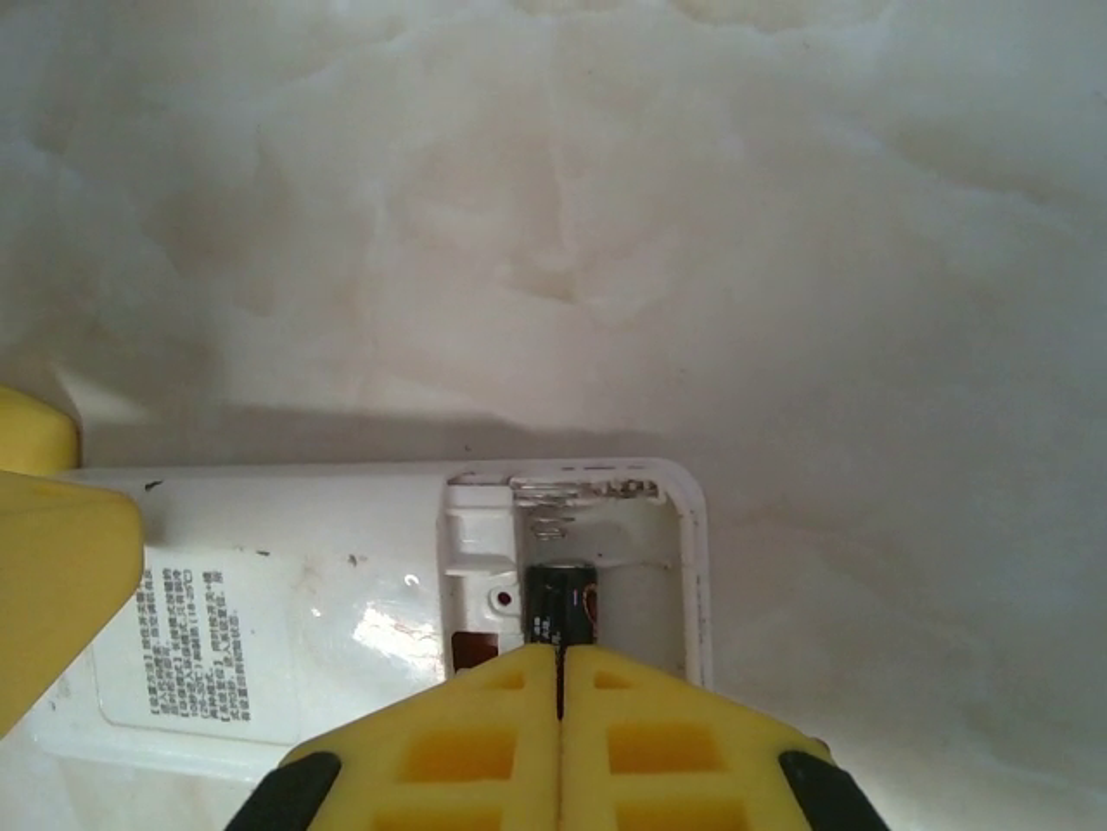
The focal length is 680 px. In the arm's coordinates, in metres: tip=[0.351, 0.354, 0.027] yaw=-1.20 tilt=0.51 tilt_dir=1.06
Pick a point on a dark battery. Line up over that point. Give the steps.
Dark battery: pixel (559, 589)
Where the gripper would land: (591, 637)
Offset right in the image ~ -0.001 m
Offset up in the image ~ 0.012 m
Image right, in the arm's axes = (cos(yaw), sin(yaw)) = (cos(-1.20), sin(-1.20)) = (0.362, -0.932)
Image up, in the arm's axes = (-sin(yaw), cos(yaw)) = (0.932, 0.362)
Move = offset right * image right + offset up * image up = -0.001 * (0.362, -0.932) + 0.012 * (0.932, 0.362) = (0.011, 0.005) m
Goal = tip + move = (0.351, 0.354) + (0.011, 0.005) = (0.362, 0.359) m
Distance to move = sqrt(0.011**2 + 0.005**2) = 0.012 m
Lined up before the move (within 0.02 m)? 0.012 < 0.02, so yes
